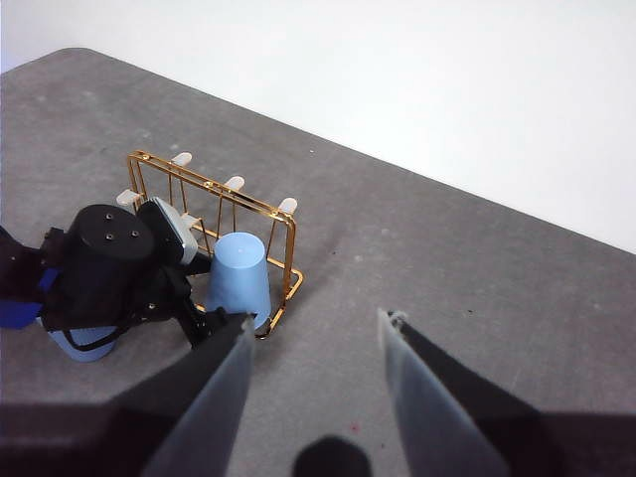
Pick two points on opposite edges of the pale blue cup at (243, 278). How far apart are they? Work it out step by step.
Physical span ≈ 6.8 cm
Opposite edges: (210, 273), (268, 283)
Span in pixels = √((268 - 210)² + (283 - 273)²) = 59 px
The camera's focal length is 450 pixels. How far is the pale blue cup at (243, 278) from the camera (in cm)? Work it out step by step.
Depth = focal length · physical span / span in pixels = 450 · 6.8 / 59 = 51.9 cm
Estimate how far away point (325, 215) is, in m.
0.769
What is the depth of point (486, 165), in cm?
83.1
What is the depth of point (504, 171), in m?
0.825
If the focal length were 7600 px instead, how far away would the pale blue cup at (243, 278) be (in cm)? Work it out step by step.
Depth = focal length · physical span / span in pixels = 7600 · 6.8 / 59 = 875.9 cm
